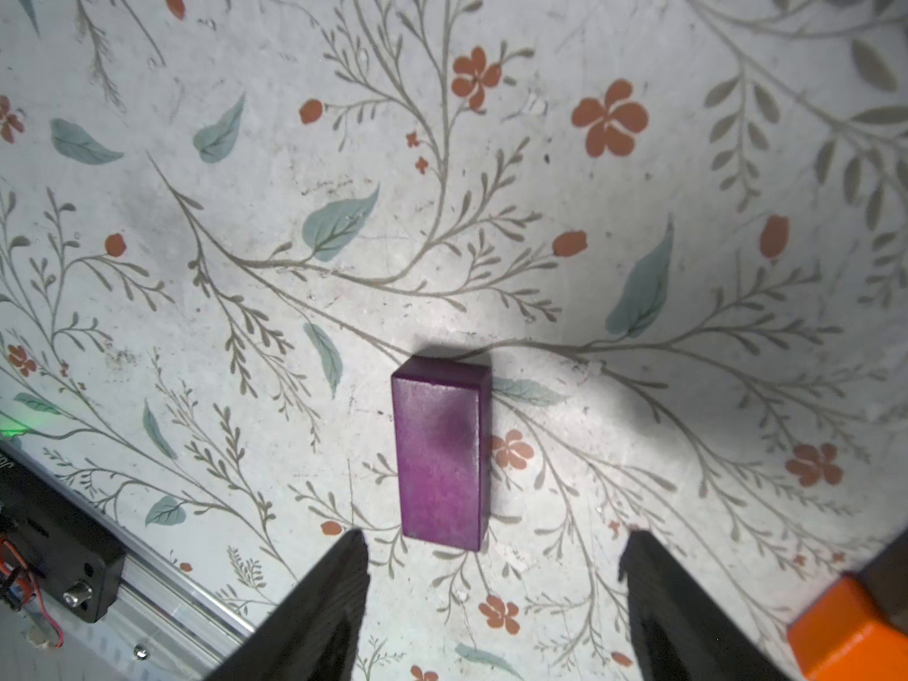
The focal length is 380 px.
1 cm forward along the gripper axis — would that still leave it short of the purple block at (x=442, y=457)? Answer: yes
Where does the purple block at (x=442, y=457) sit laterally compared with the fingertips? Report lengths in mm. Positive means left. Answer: +19
